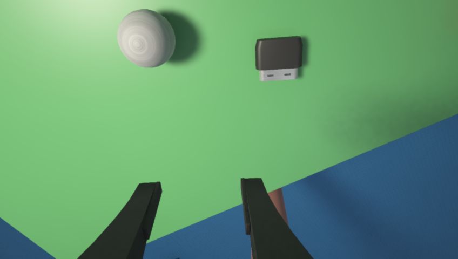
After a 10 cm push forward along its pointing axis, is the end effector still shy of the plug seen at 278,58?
yes
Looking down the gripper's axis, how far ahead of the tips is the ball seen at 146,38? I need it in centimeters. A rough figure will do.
11
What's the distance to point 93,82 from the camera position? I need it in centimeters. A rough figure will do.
24
